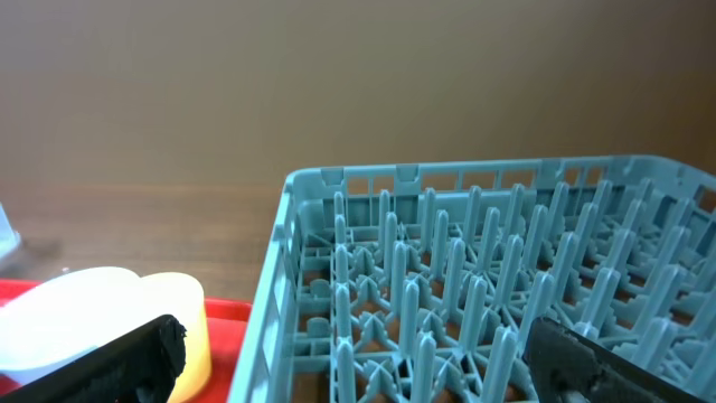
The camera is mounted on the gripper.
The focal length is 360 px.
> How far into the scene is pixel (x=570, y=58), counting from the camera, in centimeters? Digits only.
53
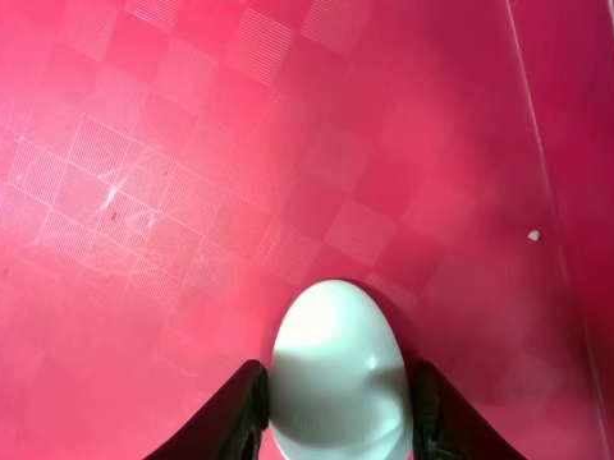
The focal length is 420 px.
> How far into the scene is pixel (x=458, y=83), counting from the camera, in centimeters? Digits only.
8
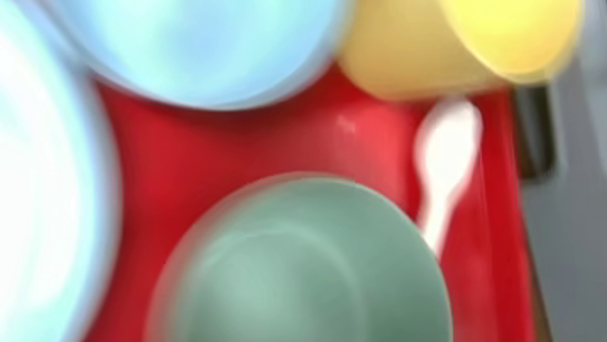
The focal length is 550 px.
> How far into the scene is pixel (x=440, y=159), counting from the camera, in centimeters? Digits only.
28
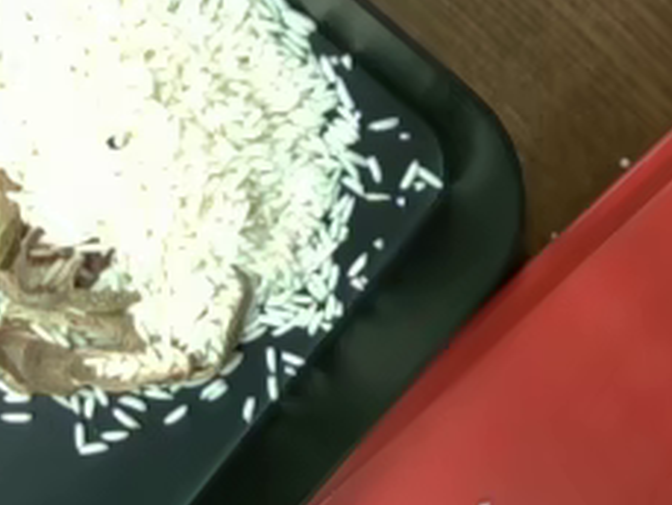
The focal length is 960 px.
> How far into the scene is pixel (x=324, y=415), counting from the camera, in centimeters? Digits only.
22
